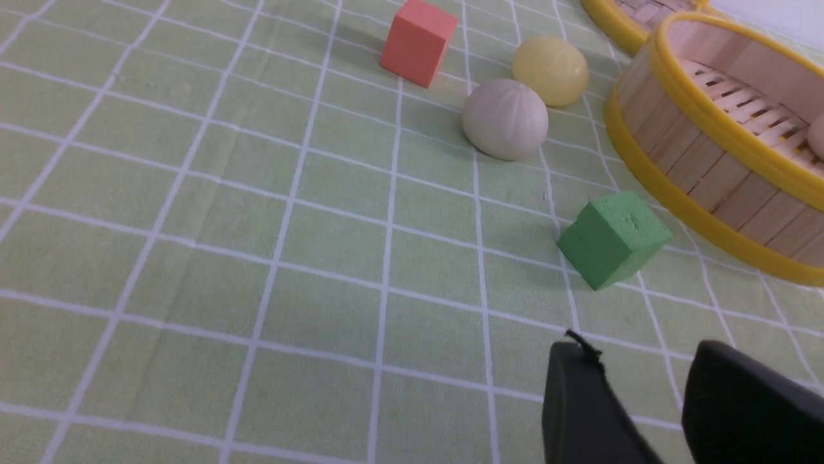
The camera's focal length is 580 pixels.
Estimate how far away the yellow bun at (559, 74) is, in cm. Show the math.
Physical size ≈ 5.4 cm
Edge pixels: (521, 44), (582, 93)
Size in pixels = √((582 − 521)² + (93 − 44)²) = 78 px
Distance from the camera = focal length × physical size ÷ size in pixels = 580 × 5.4 ÷ 78 = 40.2 cm
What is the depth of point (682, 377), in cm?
27.7
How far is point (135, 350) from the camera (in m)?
0.200
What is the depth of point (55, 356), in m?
0.190
